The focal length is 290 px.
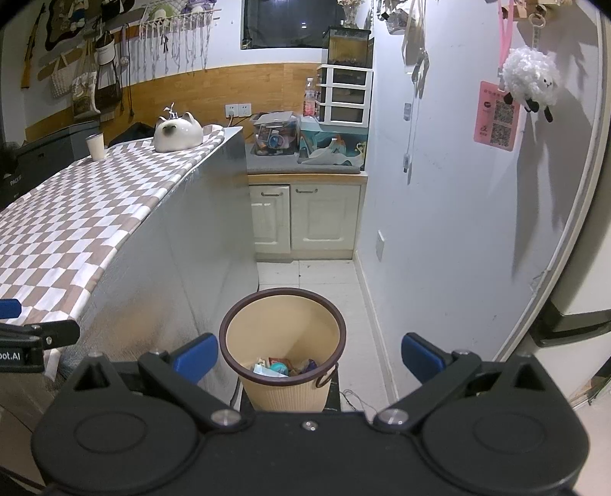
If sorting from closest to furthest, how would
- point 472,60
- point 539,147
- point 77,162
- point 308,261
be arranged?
point 539,147, point 472,60, point 77,162, point 308,261

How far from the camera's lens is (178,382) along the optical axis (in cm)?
6.6

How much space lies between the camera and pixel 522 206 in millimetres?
339

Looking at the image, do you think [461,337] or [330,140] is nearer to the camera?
[461,337]

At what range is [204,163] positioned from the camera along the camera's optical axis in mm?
679

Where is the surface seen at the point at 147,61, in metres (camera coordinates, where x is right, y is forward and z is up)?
(-1.079, 1.416, 1.291)

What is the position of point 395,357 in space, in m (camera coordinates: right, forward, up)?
(0.310, 0.904, -0.376)

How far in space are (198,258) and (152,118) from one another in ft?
5.202

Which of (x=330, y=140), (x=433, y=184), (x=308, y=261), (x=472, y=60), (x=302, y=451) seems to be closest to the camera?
(x=302, y=451)

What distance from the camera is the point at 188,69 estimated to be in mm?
1500

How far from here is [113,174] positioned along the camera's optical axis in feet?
2.162

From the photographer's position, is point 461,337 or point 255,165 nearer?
point 461,337

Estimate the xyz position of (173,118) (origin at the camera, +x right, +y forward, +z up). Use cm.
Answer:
(-43.2, 79.4, 42.8)

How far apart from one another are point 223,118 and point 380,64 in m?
1.097

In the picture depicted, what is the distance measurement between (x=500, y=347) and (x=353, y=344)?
0.789 metres

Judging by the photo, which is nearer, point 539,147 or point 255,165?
point 539,147

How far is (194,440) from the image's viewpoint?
0.143 feet

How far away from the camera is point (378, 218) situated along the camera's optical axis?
1.166m

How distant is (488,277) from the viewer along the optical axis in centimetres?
43.3

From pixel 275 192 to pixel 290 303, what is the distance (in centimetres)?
83.2

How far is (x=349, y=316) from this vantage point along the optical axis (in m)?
1.254

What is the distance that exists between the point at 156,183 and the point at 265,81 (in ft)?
4.565

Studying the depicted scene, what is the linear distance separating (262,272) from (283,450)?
58.66 inches
